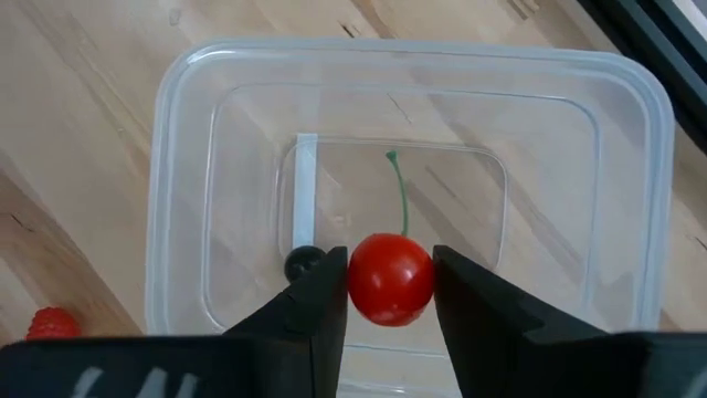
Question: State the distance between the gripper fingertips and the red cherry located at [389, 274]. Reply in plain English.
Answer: I'd put it at 1.6 cm.

